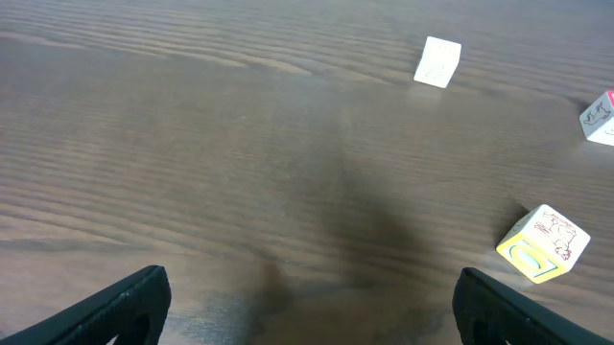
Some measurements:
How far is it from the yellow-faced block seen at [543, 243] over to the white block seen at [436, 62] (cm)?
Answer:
16.5 cm.
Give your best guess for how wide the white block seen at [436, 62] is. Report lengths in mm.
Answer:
30 mm.
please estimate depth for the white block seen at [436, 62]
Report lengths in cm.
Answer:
26.7 cm.
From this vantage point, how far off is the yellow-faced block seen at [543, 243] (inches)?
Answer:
6.9 in.
